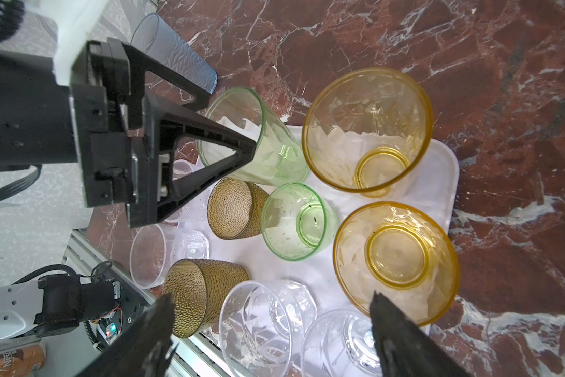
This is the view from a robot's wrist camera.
Only counting the approach direction, the short yellow tumbler at (397,262) is forward of the fingertip plane by 11.7 cm.
Centering the tool tip on the short green tumbler at (299,220) calls for a sideways translation of 3.7 cm right.
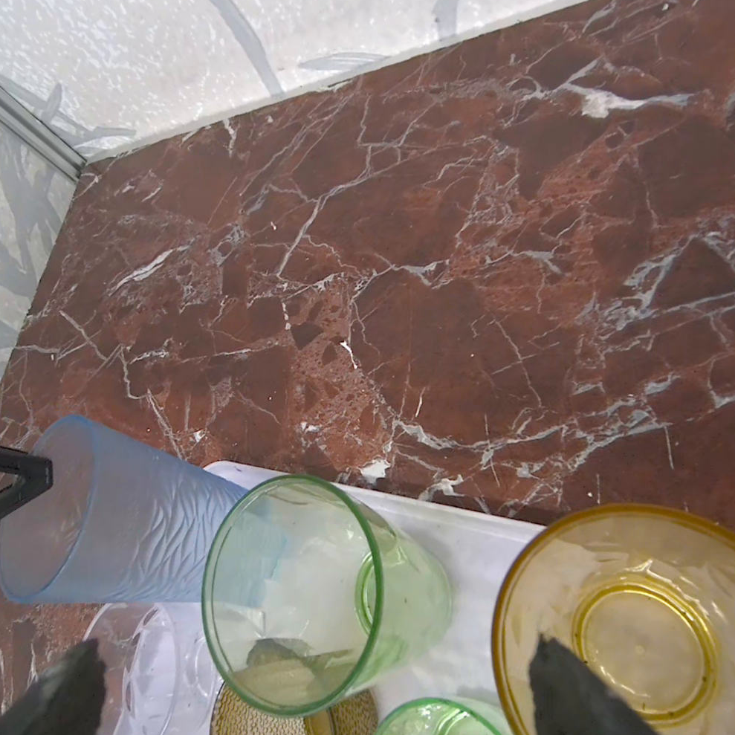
Only counting the approach direction, the tall blue-grey tumbler at (126,523) is forward of the fingertip plane by 12.3 cm.
Centering the tool tip on the tall blue-grey tumbler at (126,523) calls for a sideways translation of 9.1 cm left.
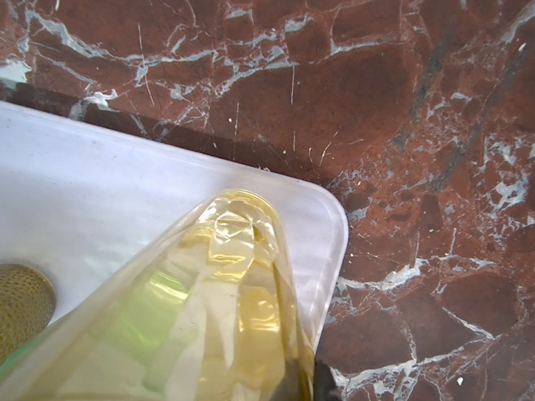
Only counting the approach direction, the lilac tray at (28,181) is forward of the fingertip plane by 11.5 cm.
Centering the tool tip on the lilac tray at (28,181) calls for a sideways translation of 17.9 cm left.
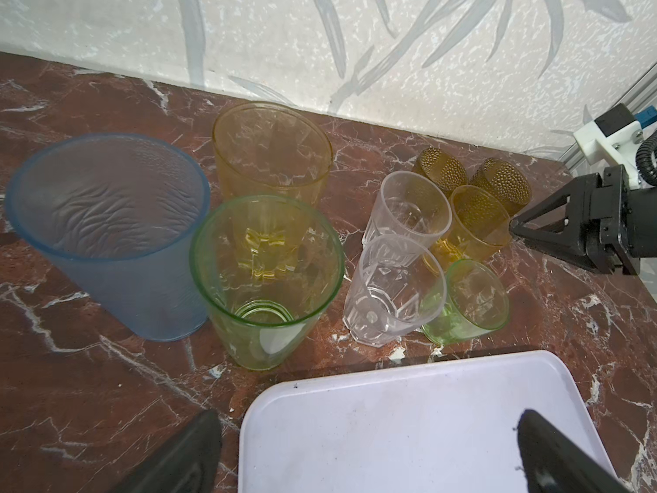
Only counting the approach direction, the blue-grey tumbler at (104,227) is forward of the fingertip plane by 12.7 cm.
Centering the tool tip on the blue-grey tumbler at (104,227) calls for a sideways translation of 18.3 cm left.
